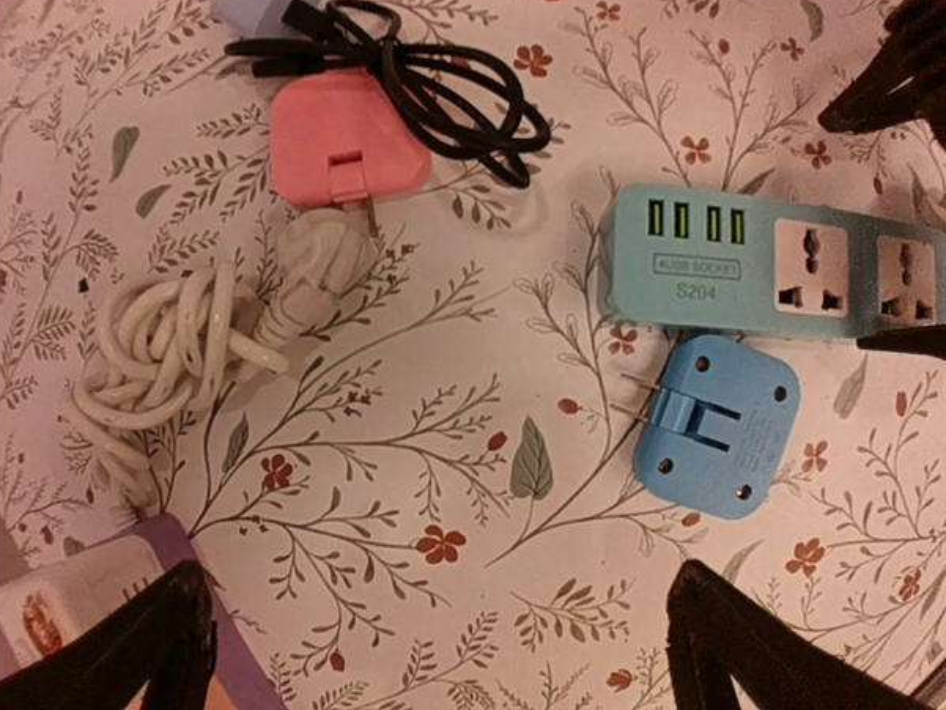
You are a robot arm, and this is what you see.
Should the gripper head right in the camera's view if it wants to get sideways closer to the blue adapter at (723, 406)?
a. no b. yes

b

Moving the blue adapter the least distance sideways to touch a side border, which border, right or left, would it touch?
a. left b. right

b

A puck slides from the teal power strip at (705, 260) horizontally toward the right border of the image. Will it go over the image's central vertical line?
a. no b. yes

a

